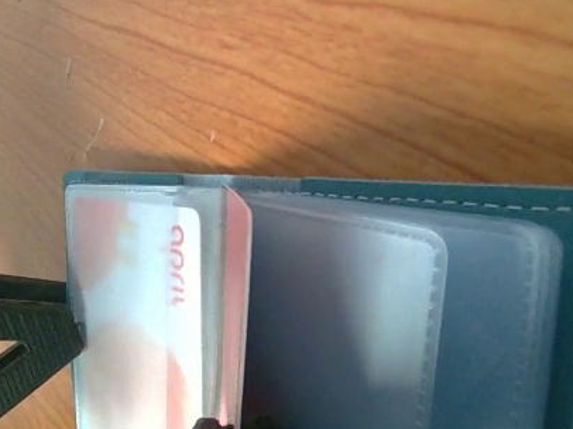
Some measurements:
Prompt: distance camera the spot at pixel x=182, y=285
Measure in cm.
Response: ~12.4 cm

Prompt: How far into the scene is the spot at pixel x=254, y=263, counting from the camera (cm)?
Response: ~10.4 cm

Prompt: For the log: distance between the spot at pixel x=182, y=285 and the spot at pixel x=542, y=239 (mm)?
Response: ~78 mm

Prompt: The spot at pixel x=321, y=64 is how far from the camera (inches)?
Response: ~4.2 in

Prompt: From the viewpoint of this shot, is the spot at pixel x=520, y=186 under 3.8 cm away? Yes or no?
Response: no

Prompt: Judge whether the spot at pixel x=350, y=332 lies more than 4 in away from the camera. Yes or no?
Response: no

